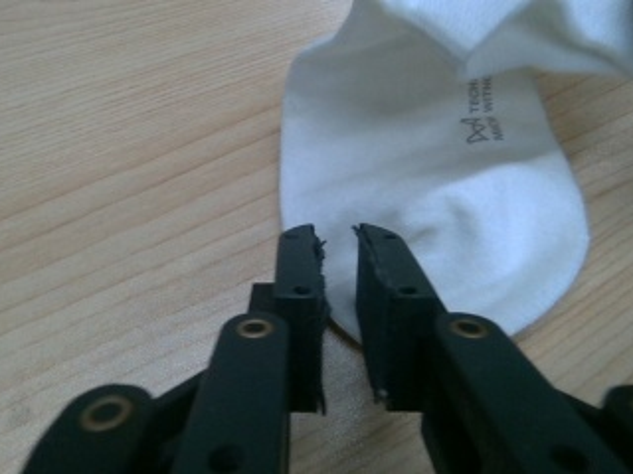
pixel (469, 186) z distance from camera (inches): 4.0
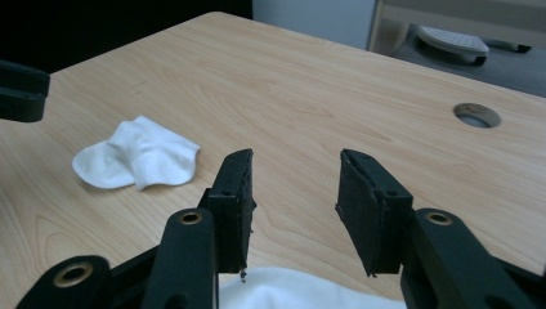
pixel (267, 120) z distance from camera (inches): 13.0
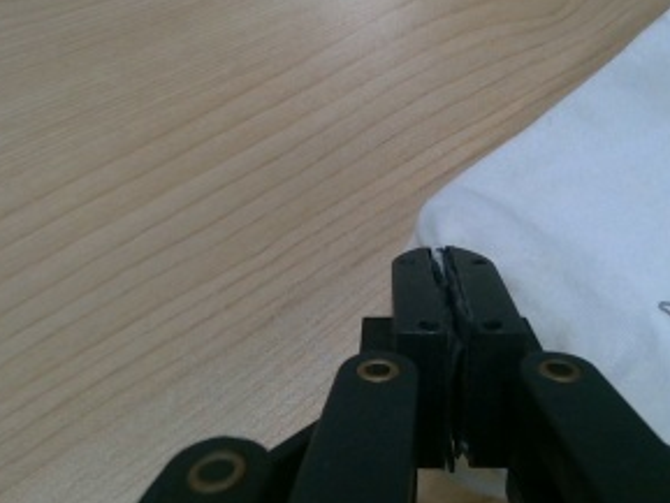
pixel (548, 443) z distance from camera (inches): 2.3
